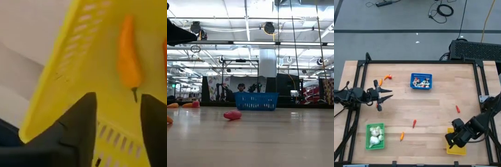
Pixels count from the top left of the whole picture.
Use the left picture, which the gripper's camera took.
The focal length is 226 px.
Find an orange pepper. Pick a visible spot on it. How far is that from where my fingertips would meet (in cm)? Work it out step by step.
Where the fingertips would meet: at (121, 101), depth: about 10.9 cm
Orange pepper: at (128, 56), depth: about 16.6 cm
Ahead = object depth - fingertip depth = 16.6 - 10.9 = 5.7 cm
Right of the fingertips: about 1.0 cm
Down from the fingertips: about -2.3 cm
Distance = sqrt(ahead^2 + right^2 + down^2) = sqrt(5.7^2 + 1.0^2 + (-2.3)^2) = 6.2 cm
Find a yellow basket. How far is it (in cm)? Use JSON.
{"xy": [84, 27], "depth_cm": 14.1}
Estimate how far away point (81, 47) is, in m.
0.164
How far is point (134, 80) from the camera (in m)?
0.171
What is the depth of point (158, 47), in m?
0.165
